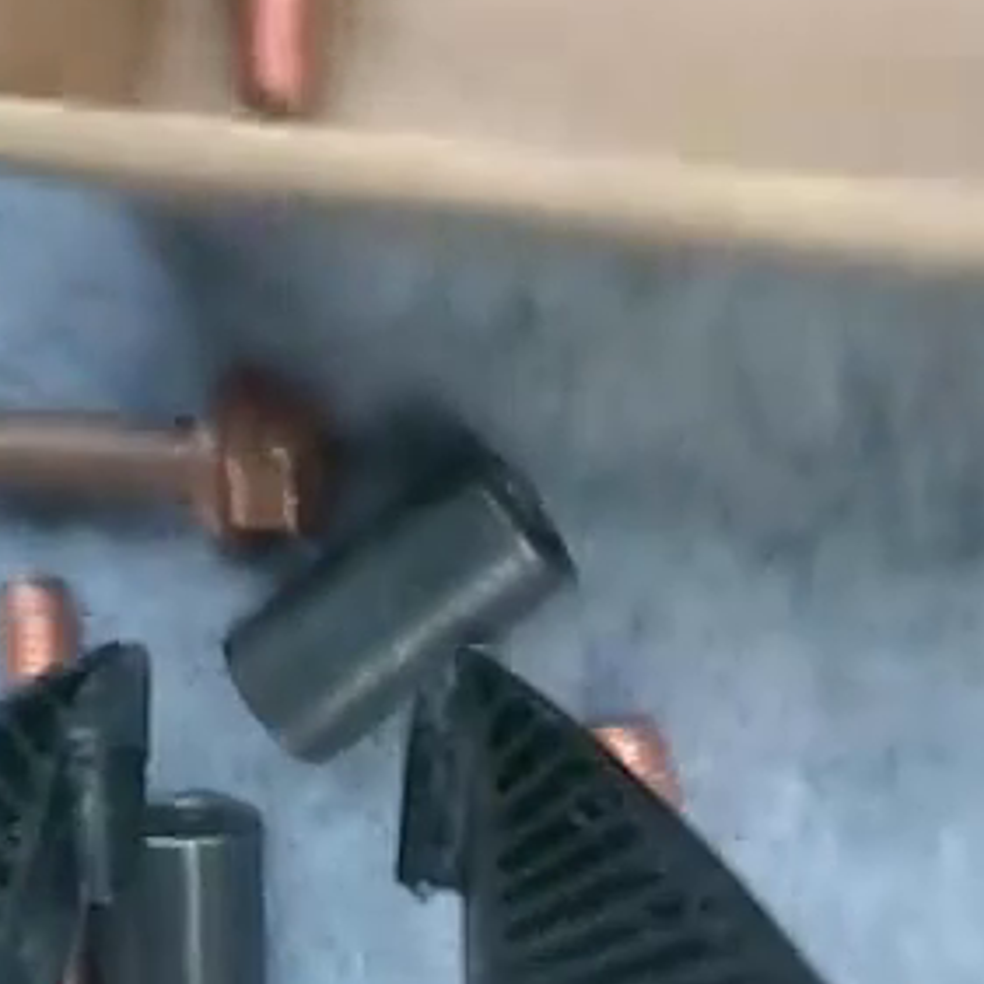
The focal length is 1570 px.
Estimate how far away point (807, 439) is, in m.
0.161
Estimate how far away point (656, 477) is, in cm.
16.6
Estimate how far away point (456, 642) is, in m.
0.161
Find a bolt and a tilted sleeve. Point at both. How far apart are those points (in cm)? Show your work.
Bolt: at (22, 456), depth ~ 17.9 cm
Tilted sleeve: at (404, 593), depth ~ 16.0 cm
Gap across the image ~ 4.4 cm
Depth gap = 17.9 - 16.0 = 1.9 cm
Straight-line distance = sqrt(gap across the image**2 + depth gap**2) = sqrt(4.4**2 + 1.9**2) = 4.8 cm
